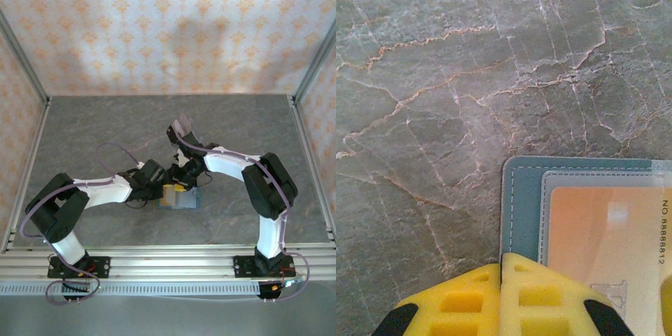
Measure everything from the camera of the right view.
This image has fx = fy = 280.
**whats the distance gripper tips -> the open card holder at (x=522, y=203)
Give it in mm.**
24 mm

